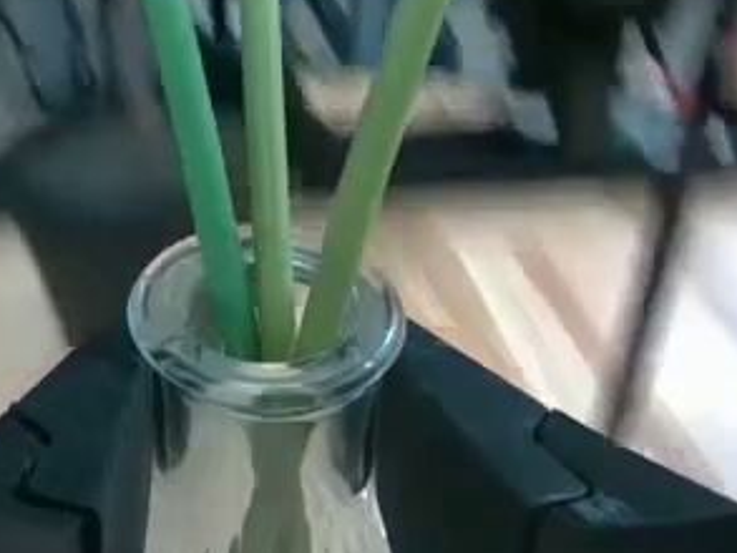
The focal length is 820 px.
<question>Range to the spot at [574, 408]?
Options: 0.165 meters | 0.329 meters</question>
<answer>0.329 meters</answer>
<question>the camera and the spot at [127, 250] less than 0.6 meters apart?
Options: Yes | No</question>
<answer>Yes</answer>
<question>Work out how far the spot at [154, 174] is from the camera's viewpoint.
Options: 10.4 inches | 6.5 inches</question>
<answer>10.4 inches</answer>
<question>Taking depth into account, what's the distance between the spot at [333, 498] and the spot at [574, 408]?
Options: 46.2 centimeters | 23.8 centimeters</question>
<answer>23.8 centimeters</answer>
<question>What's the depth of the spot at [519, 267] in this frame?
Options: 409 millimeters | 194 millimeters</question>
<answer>409 millimeters</answer>
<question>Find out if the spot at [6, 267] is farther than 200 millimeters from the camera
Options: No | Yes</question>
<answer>Yes</answer>
